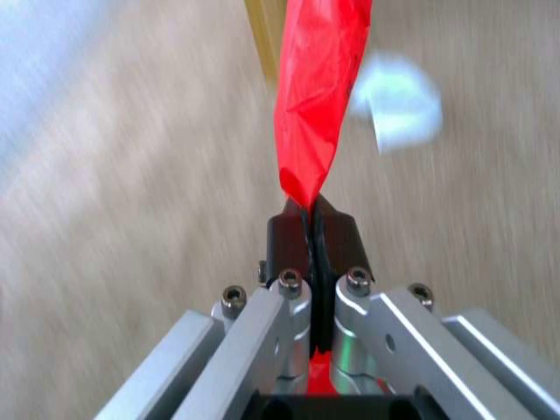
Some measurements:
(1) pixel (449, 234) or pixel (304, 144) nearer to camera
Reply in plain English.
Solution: Pixel (304, 144), it seems.
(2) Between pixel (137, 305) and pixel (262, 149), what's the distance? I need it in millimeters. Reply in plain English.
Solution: Looks like 249mm.
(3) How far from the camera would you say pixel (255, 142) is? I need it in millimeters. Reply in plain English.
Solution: I'd say 471mm.
